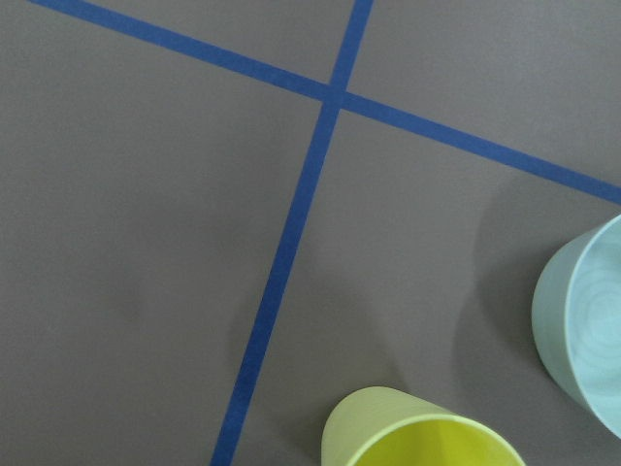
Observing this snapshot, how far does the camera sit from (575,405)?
243 mm

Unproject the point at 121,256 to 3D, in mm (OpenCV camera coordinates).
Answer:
(-94, 10, 224)

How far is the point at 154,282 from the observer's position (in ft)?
0.738

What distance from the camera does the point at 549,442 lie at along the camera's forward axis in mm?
240

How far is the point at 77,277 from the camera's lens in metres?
0.221

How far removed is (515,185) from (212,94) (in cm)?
17.2

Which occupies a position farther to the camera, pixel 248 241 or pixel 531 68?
pixel 531 68

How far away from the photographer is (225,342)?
226mm

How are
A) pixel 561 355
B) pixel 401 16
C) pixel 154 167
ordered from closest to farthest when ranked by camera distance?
1. pixel 561 355
2. pixel 154 167
3. pixel 401 16

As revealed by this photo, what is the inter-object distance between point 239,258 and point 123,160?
0.076 metres

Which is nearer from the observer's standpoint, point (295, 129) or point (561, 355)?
point (561, 355)

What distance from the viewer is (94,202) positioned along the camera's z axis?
225 mm

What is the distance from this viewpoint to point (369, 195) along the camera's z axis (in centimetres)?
24.1

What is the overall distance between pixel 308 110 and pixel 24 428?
0.210m

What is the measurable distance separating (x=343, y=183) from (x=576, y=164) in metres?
0.134

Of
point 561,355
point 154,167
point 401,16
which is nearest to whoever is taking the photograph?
point 561,355

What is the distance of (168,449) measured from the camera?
21.9 cm

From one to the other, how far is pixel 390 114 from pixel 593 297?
0.149 meters

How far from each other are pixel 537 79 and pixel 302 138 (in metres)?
0.140

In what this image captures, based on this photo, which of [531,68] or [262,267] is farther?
[531,68]

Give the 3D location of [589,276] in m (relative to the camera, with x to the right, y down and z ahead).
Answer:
(0.152, 0.022, 0.246)

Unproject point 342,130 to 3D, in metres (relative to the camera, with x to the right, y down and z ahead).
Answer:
(0.017, -0.056, 0.242)

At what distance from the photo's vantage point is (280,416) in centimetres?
22.6
